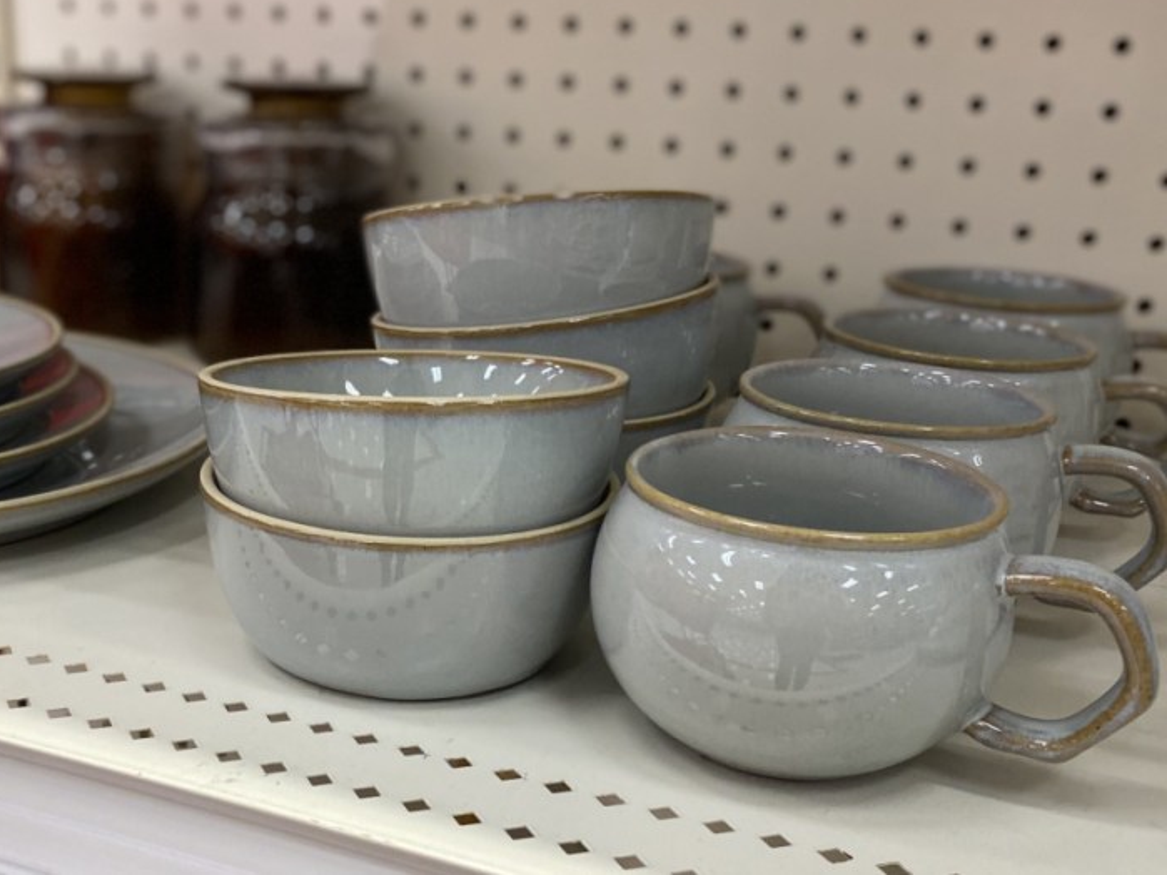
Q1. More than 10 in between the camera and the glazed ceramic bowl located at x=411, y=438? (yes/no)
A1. Yes.

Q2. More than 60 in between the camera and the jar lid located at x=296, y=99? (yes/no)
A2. No.

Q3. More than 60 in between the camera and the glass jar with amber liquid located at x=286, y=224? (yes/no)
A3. No.

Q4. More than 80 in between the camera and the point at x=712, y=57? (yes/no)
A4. No.

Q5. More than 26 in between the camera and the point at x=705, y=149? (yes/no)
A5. Yes.

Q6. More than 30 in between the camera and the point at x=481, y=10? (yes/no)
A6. Yes.

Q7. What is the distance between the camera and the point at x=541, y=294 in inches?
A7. 30.0

